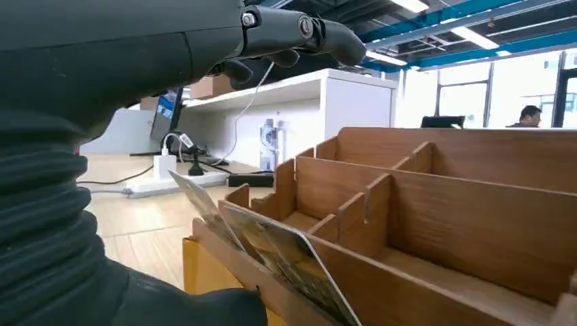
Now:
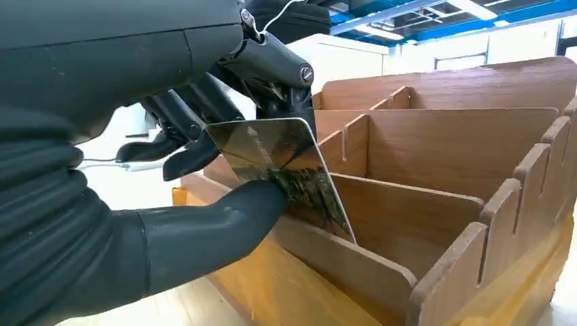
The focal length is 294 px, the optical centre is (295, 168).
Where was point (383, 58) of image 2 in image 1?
[392, 92]
